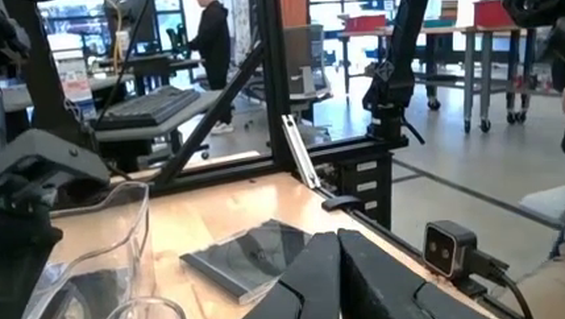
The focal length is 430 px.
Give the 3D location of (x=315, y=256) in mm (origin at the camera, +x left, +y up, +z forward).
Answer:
(-7, -20, 87)

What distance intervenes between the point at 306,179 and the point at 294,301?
0.662 meters

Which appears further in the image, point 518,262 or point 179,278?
point 518,262

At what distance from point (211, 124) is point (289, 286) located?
2.214 feet

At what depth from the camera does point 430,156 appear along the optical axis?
3.450m

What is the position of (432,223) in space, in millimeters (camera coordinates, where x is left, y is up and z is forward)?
(-158, -67, 443)

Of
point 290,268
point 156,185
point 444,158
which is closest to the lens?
point 290,268

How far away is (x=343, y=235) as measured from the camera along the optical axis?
0.334 ft

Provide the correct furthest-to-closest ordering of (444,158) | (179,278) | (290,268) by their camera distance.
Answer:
(444,158), (179,278), (290,268)

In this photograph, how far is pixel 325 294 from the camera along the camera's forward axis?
69 millimetres

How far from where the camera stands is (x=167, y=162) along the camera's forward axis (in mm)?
737

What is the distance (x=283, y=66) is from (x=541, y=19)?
1.331ft

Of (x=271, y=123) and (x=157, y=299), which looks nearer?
(x=157, y=299)

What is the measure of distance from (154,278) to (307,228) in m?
0.204

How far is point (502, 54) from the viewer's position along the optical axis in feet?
13.080

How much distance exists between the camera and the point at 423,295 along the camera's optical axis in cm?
6.8

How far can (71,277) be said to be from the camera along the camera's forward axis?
48.1 centimetres

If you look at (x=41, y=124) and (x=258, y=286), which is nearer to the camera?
(x=258, y=286)

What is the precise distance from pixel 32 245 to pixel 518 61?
438.7cm

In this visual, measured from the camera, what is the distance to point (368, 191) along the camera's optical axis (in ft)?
2.908

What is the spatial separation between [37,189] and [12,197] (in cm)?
1.4

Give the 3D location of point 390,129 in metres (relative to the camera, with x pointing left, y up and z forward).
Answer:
(-0.226, 0.062, 0.887)

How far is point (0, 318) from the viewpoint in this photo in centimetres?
22.0
